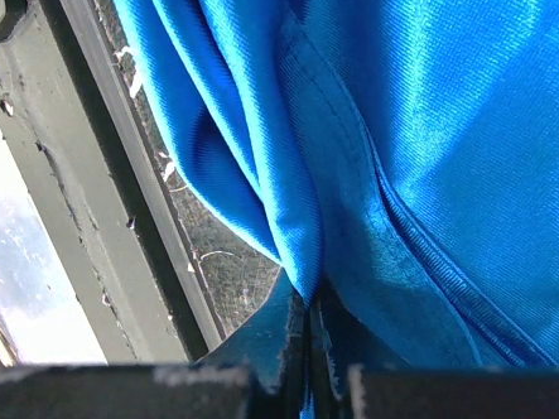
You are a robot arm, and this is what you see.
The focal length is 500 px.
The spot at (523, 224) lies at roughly 10 centimeters from the camera.
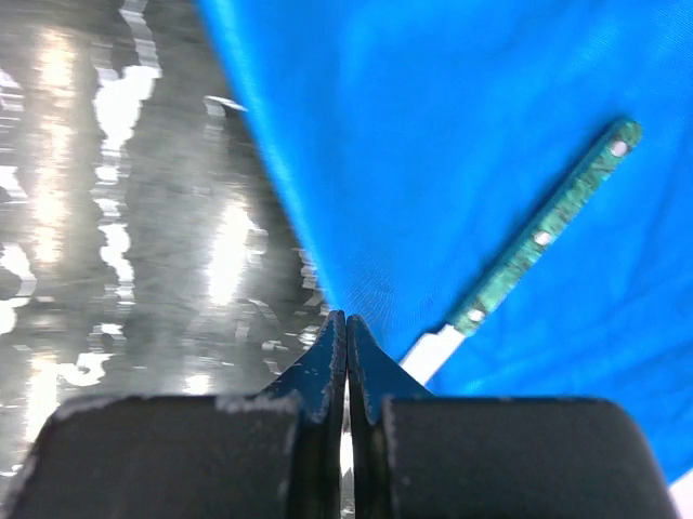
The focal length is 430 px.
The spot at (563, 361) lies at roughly 23 centimeters from the camera.
